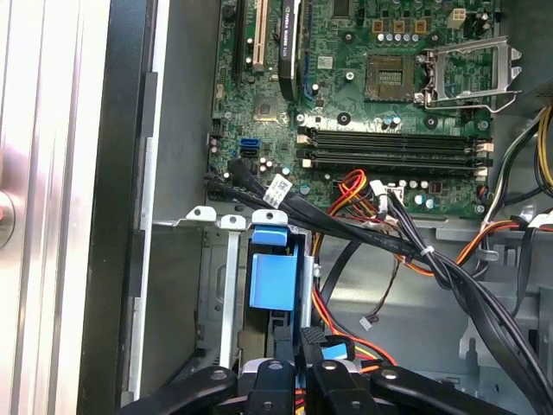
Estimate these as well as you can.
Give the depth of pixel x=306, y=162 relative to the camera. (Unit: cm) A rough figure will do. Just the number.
28
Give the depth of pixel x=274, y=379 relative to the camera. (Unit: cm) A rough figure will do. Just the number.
10
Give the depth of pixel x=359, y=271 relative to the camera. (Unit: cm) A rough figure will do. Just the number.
32
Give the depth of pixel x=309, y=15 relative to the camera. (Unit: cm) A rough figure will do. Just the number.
31
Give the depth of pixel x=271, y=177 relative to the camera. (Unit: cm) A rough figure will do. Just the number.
31
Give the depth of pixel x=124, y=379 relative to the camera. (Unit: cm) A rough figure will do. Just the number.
16
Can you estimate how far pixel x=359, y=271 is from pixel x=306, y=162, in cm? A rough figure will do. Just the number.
11
